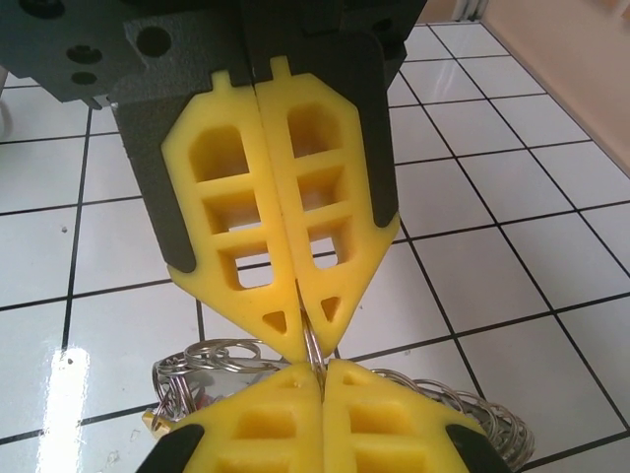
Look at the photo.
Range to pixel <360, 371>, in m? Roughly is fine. 0.08
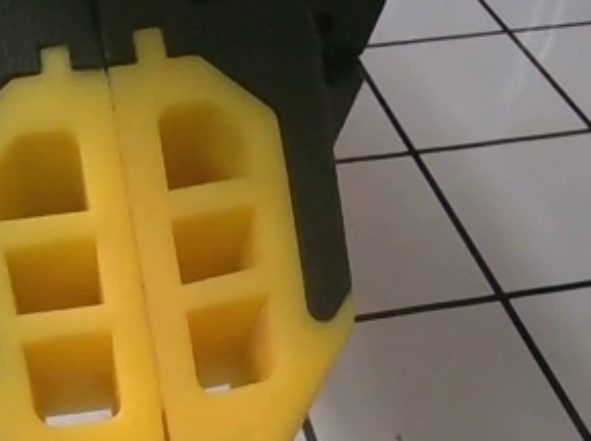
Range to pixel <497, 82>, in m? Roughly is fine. 0.48
